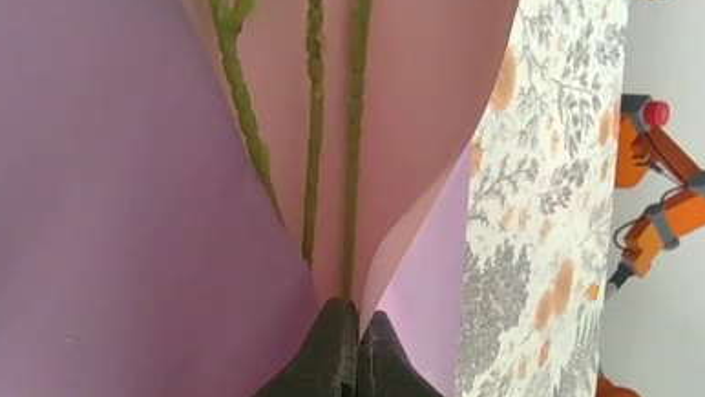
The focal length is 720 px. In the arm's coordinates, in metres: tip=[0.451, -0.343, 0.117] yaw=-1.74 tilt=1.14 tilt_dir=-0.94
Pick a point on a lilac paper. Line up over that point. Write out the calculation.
Lilac paper: at (31, 246)
Spot straight below the gripper: (110, 273)
Gap right in the image: about -0.020 m
Gap up in the image: about 0.011 m
Image right, in the arm's axes = (cos(yaw), sin(yaw)) = (cos(-1.74), sin(-1.74)) = (-0.168, -0.986)
Image up, in the arm's axes = (-sin(yaw), cos(yaw)) = (0.986, -0.168)
Move = gap right * image right + gap up * image up = -0.020 * (-0.168, -0.986) + 0.011 * (0.986, -0.168) = (0.014, 0.018) m
New position = tip + move = (0.451, -0.343) + (0.014, 0.018) = (0.465, -0.325) m
Distance to move = sqrt(0.014^2 + 0.018^2) = 0.023 m
Lined up before the move (within 0.02 m)? 0.023 >= 0.02, so no
